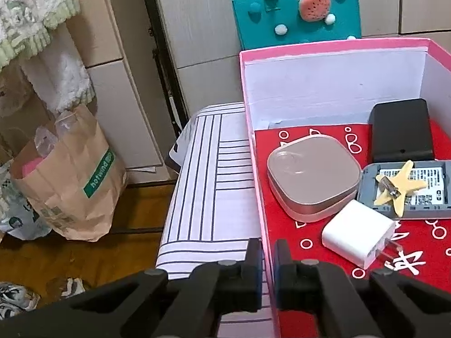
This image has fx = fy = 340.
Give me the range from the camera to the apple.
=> Not found.
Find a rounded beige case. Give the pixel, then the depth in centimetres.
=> [311, 178], 27.9 cm
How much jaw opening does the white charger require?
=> ~4.5 cm.
